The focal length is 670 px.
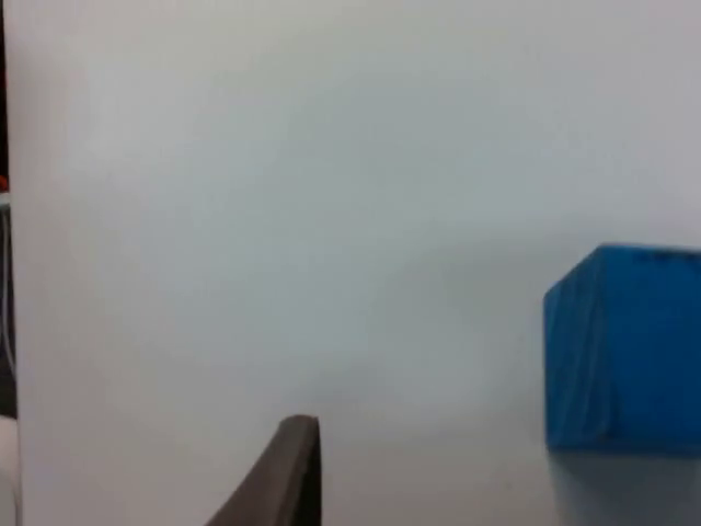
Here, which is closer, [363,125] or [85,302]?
[85,302]

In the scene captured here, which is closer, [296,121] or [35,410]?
[35,410]

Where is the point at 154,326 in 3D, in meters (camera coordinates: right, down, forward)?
(-0.062, 0.014, 0.213)

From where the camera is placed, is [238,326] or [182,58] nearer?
[238,326]

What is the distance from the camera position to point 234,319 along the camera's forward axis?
0.706 feet

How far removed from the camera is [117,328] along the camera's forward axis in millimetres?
212

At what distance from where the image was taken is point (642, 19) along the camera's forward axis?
25.6cm

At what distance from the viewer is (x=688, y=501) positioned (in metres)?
0.207

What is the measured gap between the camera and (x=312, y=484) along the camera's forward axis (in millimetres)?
97

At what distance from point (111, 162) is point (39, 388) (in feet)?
0.255

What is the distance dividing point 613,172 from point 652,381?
10.1cm

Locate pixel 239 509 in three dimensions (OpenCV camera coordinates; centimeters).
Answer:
(-1.4, 2.8, 8.4)

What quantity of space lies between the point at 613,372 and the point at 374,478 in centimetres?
8.0

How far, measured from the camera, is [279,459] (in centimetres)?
9.7

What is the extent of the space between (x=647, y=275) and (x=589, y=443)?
0.046 m

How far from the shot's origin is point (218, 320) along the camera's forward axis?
215 millimetres

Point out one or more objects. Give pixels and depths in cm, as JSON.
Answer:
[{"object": "large blue block", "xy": [623, 349], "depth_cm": 16.4}]

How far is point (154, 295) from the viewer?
8.50 inches
